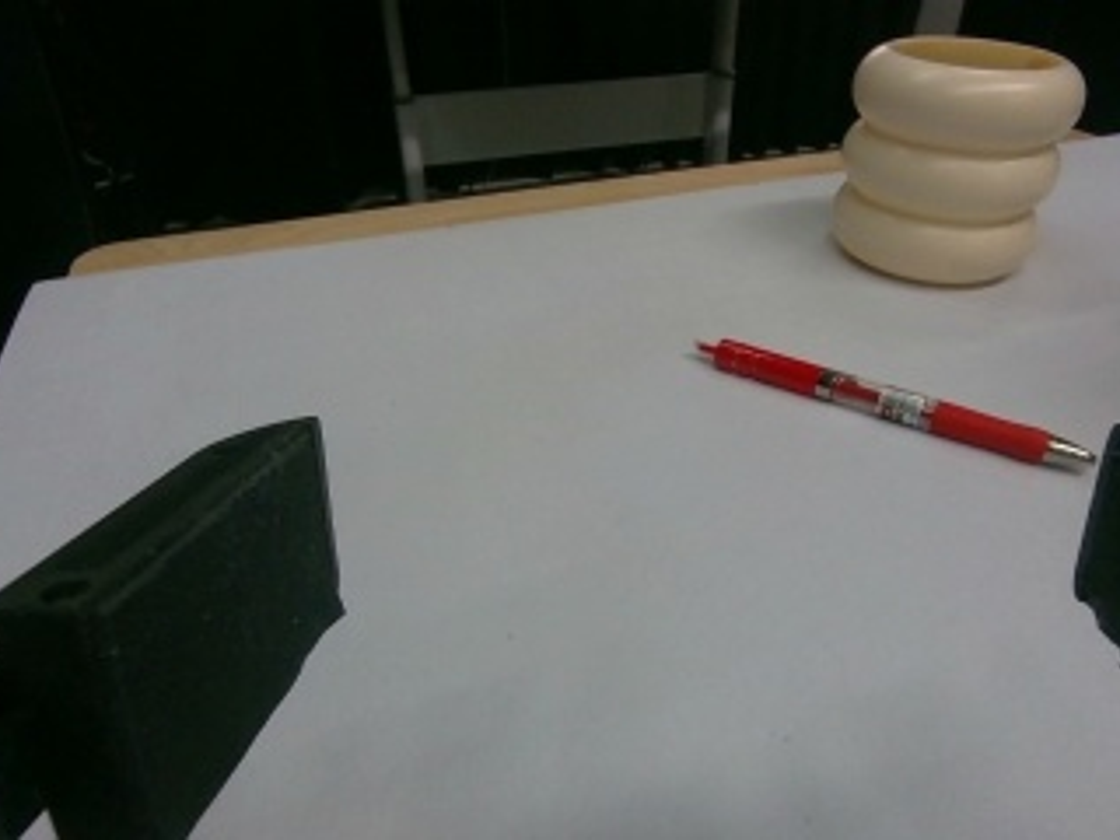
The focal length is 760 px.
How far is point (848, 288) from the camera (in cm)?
37.5
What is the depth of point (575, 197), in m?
0.519
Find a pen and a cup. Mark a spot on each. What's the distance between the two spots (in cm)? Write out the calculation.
Pen: pixel (904, 407), depth ≈ 27.7 cm
Cup: pixel (971, 103), depth ≈ 32.5 cm
Gap across the image ≈ 14.0 cm
Depth gap = 32.5 - 27.7 = 4.8 cm
Straight-line distance = √(gap across the image² + depth gap²) = √(14.0² + 4.8²) = 14.8 cm
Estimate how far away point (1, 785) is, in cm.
5.5
